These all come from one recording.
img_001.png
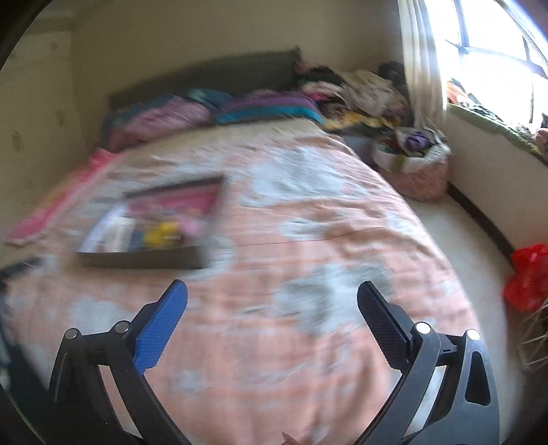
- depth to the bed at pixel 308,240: 298 millimeters.
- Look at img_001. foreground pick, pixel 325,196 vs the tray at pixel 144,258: The tray at pixel 144,258.
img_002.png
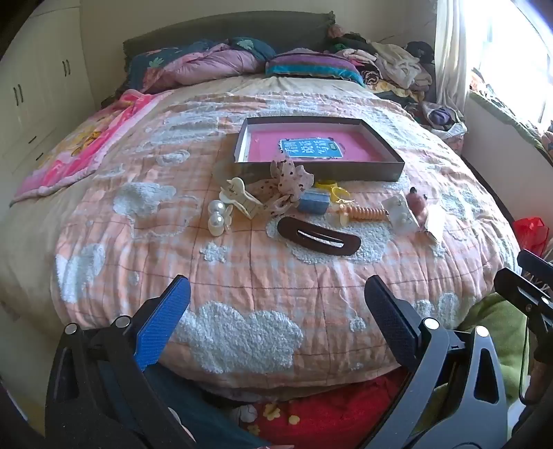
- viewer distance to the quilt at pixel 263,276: 238 millimeters.
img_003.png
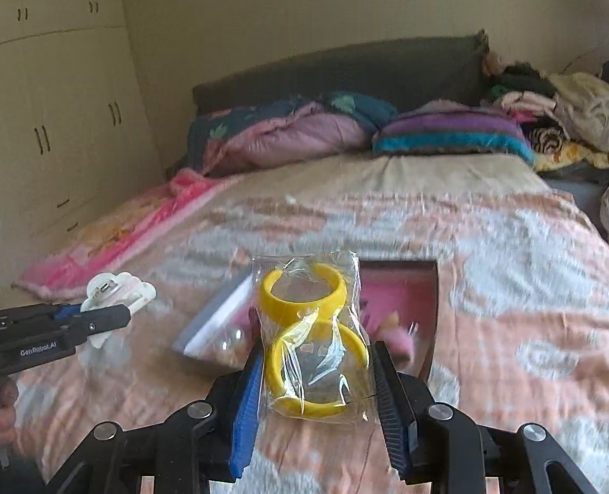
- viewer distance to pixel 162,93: 2550 millimeters.
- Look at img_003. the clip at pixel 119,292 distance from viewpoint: 225 millimeters.
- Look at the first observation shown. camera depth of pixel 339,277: 243 millimeters.
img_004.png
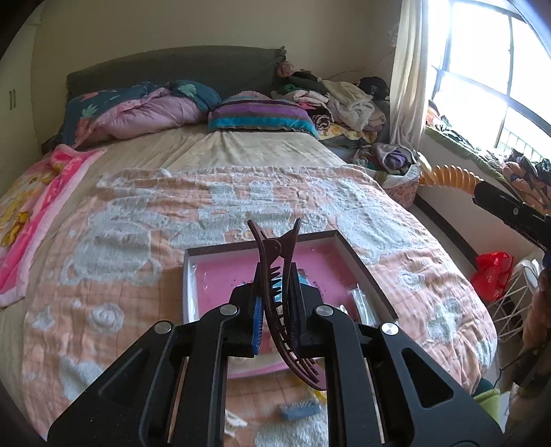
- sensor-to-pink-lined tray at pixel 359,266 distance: 363 millimeters.
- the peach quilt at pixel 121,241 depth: 365 millimeters.
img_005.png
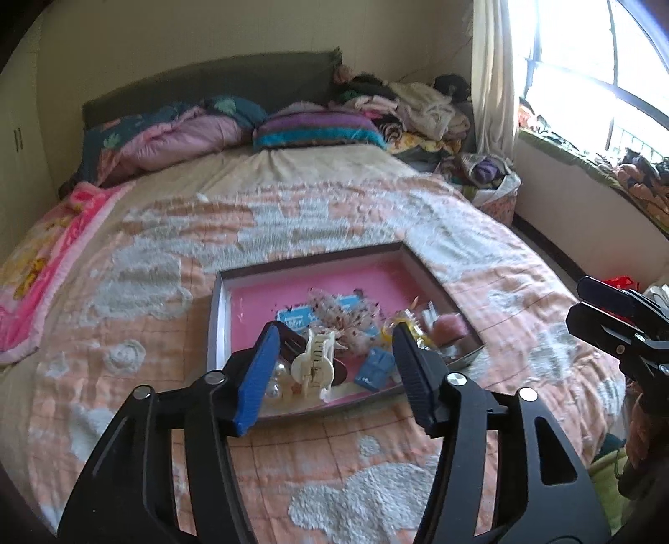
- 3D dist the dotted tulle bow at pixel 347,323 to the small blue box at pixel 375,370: 72 millimeters.
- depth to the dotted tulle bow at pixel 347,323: 296 millimeters.
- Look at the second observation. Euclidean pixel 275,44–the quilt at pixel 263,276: 2124 millimeters.
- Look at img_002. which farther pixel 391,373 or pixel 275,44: Pixel 275,44.
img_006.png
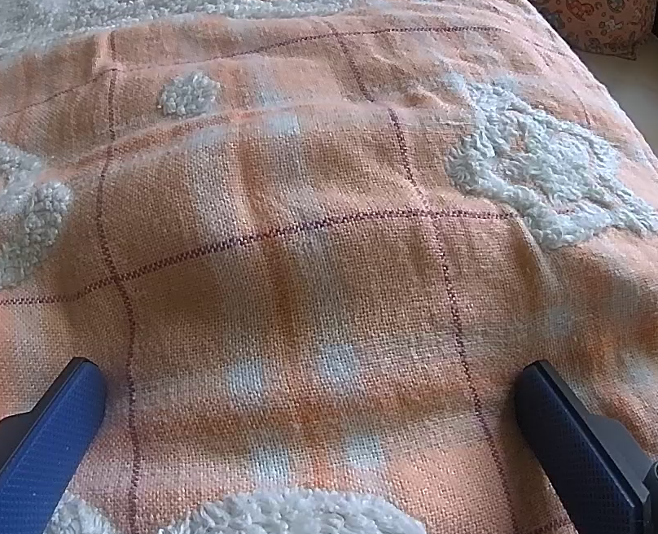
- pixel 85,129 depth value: 127 millimeters.
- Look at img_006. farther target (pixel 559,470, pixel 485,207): Pixel 485,207.
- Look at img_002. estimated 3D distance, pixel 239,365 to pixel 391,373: 235 millimeters.
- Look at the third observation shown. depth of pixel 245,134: 1381 millimeters.
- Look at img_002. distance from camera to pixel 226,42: 1059 millimeters.
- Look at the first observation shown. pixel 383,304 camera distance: 74 millimeters.
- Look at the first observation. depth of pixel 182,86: 1639 millimeters.
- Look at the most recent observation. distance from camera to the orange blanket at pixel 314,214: 104 millimeters.
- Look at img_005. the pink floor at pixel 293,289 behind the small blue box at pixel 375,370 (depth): 134 millimeters.
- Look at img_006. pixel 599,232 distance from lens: 106 millimeters.
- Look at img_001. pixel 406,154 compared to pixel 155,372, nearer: Pixel 155,372.
